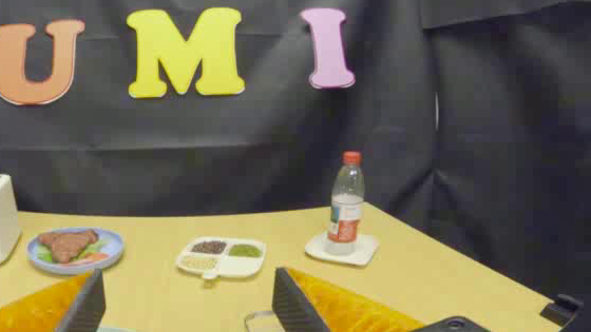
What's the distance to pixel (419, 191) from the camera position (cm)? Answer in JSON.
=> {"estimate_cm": 118.4}
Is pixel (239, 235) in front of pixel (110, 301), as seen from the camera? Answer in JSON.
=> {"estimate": false}
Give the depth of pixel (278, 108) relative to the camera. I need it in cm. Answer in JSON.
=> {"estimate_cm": 102.6}
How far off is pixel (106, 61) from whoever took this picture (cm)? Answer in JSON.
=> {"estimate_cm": 82.5}
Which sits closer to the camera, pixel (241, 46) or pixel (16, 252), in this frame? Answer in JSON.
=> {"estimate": "pixel (16, 252)"}
